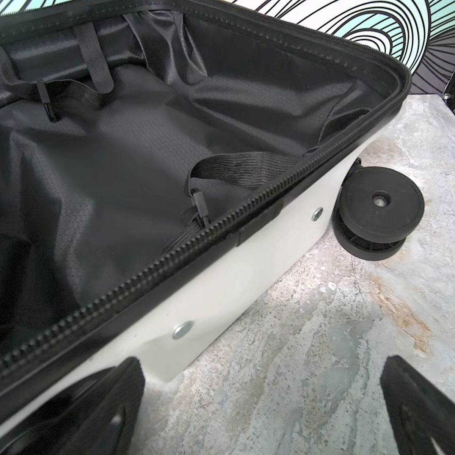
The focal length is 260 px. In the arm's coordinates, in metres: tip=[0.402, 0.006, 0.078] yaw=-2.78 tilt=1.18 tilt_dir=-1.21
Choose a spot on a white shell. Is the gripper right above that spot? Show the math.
White shell: at (213, 283)
Going straight down, the gripper lands at: (255, 406)
Gap right in the image ≈ -0.022 m
Gap up in the image ≈ 0.039 m
Image right, in the arm's axes = (cos(yaw), sin(yaw)) = (cos(-2.78), sin(-2.78)) = (-0.935, -0.354)
Image up, in the arm's axes = (-sin(yaw), cos(yaw)) = (0.354, -0.935)
Move = gap right * image right + gap up * image up = -0.022 * (-0.935, -0.354) + 0.039 * (0.354, -0.935) = (0.034, -0.029) m
Goal = tip + move = (0.402, 0.006) + (0.034, -0.029) = (0.436, -0.023) m
Distance to move = sqrt(0.034^2 + (-0.029)^2) = 0.045 m
Lined up (within 0.02 m)? 0.045 >= 0.02, so no
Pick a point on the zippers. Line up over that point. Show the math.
Zippers: at (138, 276)
Going straight down, the gripper lands at: (255, 406)
Gap right in the image ≈ -0.041 m
Gap up in the image ≈ 0.022 m
Image right, in the arm's axes = (cos(yaw), sin(yaw)) = (cos(-2.78), sin(-2.78)) = (-0.935, -0.354)
Image up, in the arm's axes = (-sin(yaw), cos(yaw)) = (0.354, -0.935)
Move = gap right * image right + gap up * image up = -0.041 * (-0.935, -0.354) + 0.022 * (0.354, -0.935) = (0.046, -0.006) m
Goal = tip + move = (0.402, 0.006) + (0.046, -0.006) = (0.448, 0.000) m
Distance to move = sqrt(0.046^2 + (-0.006)^2) = 0.046 m
Lined up to begin with (within 0.02 m)? 0.046 >= 0.02, so no
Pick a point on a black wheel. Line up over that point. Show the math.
Black wheel: at (378, 212)
Going straight down, the gripper lands at: (255, 406)
Gap right in the image ≈ 0.090 m
Gap up in the image ≈ 0.108 m
Image right, in the arm's axes = (cos(yaw), sin(yaw)) = (cos(-2.78), sin(-2.78)) = (-0.935, -0.354)
Image up, in the arm's axes = (-sin(yaw), cos(yaw)) = (0.354, -0.935)
Move = gap right * image right + gap up * image up = 0.090 * (-0.935, -0.354) + 0.108 * (0.354, -0.935) = (-0.046, -0.133) m
Goal = tip + move = (0.402, 0.006) + (-0.046, -0.133) = (0.356, -0.127) m
Distance to move = sqrt((-0.046)^2 + (-0.133)^2) = 0.141 m
Lined up to begin with (within 0.02 m)? 0.141 >= 0.02, so no
